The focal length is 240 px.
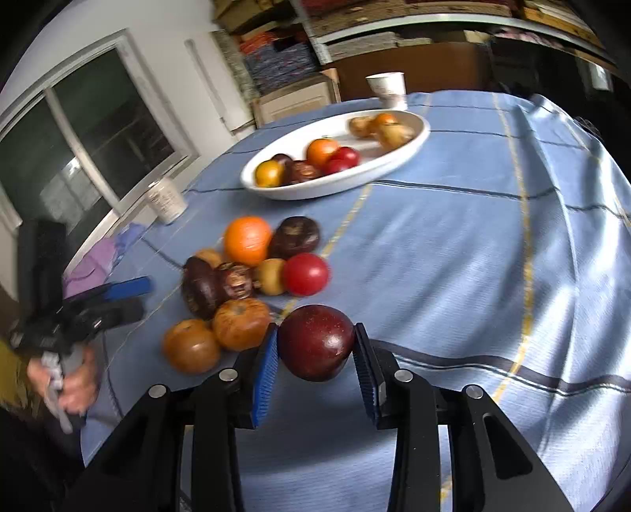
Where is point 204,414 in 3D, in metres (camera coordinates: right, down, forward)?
(-0.033, 0.044, 0.057)

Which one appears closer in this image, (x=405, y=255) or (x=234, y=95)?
(x=405, y=255)

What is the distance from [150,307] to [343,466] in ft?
0.897

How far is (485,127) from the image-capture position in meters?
0.261

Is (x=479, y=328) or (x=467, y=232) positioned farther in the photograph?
(x=467, y=232)

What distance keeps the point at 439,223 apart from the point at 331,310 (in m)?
0.124

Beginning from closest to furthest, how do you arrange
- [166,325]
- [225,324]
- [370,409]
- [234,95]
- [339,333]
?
[370,409]
[339,333]
[225,324]
[166,325]
[234,95]

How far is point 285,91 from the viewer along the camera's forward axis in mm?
1245

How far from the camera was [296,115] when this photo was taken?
660 mm

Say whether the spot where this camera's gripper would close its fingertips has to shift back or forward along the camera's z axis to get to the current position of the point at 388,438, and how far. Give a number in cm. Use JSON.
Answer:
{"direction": "back", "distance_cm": 3.7}

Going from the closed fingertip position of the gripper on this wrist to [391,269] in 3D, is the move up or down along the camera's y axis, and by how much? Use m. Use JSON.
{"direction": "up", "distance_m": 0.036}

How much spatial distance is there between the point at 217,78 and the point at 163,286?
1.644 meters

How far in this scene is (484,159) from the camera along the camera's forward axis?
21.1cm

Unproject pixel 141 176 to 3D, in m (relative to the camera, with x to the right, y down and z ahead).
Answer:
(-1.063, -0.560, 1.106)

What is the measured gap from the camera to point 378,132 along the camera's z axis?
9.53 inches

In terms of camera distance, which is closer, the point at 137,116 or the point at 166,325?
the point at 166,325

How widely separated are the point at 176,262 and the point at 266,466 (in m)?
0.287

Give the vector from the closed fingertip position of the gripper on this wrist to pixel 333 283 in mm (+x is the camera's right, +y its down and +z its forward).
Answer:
(11, -25, 48)

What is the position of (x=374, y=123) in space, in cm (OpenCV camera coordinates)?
(7.9, -20.0, 28.5)

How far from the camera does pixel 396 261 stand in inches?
6.68

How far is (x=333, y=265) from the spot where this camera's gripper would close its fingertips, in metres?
0.072

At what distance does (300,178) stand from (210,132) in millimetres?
1488

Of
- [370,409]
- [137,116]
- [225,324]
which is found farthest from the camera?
[137,116]

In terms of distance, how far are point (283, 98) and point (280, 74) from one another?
23.9cm

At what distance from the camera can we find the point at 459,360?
0.345 ft

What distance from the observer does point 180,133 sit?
1.179 m

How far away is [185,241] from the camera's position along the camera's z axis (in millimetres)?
333
